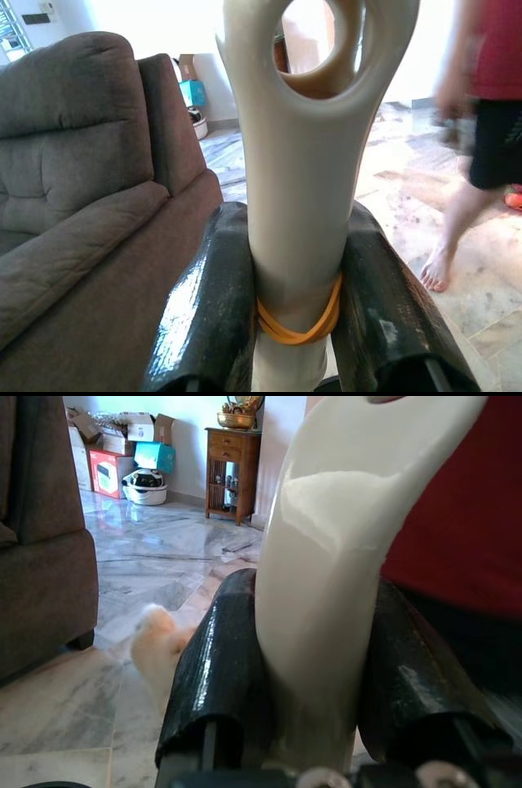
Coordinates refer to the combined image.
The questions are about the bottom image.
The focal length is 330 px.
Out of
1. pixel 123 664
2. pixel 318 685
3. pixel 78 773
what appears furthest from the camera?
pixel 123 664

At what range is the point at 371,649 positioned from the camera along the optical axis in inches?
2.46

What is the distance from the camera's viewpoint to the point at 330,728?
6.5 centimetres

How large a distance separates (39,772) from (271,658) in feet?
3.421

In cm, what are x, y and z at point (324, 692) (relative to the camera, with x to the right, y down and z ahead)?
(1.2, 1.9, 6.0)

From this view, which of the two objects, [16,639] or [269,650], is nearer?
[269,650]

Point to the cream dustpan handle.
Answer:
[343,542]

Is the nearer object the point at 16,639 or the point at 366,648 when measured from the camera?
the point at 366,648

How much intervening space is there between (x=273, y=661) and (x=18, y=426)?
3.447 ft

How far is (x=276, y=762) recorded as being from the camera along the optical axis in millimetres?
69

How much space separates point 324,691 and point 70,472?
1.069 metres

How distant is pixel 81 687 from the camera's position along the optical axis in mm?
1048

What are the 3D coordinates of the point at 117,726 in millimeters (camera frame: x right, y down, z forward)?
(-411, 395, 938)

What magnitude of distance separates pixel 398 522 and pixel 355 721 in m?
0.042

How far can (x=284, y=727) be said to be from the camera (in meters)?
0.066

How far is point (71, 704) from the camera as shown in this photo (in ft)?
3.236

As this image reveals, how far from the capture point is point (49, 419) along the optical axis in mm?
848

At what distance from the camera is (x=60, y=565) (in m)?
0.937
